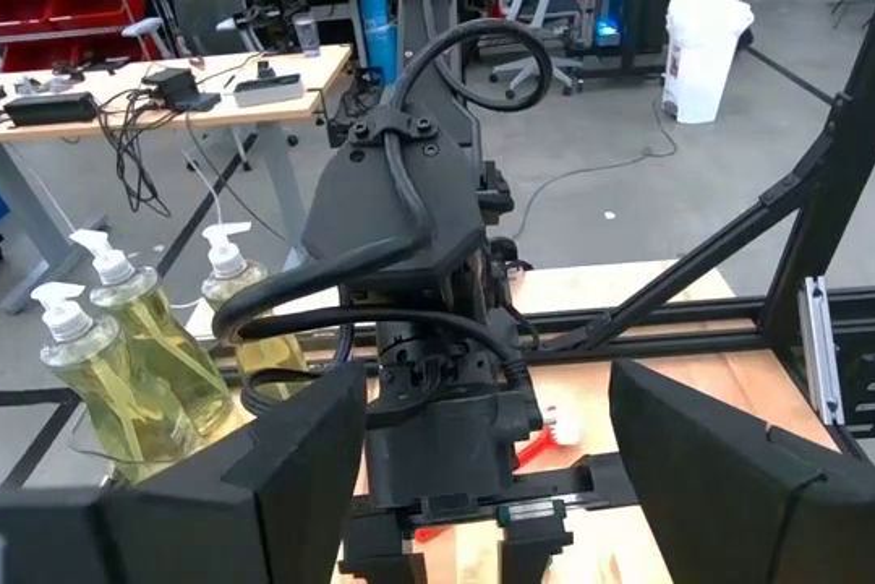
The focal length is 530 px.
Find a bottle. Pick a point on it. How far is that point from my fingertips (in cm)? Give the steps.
Where the fingertips would meet: at (493, 388), depth ≈ 11.0 cm
Bottle: at (128, 294), depth ≈ 47.9 cm
Ahead = object depth - fingertip depth = 47.9 - 11.0 = 36.9 cm
Right of the fingertips ≈ -30.1 cm
Down from the fingertips ≈ -2.1 cm
Total distance = √(ahead² + right² + down²) = √(36.9² + (-30.1)² + (-2.1)²) = 47.7 cm
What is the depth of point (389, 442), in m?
0.179
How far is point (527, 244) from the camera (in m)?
2.331
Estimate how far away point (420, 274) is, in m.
0.176
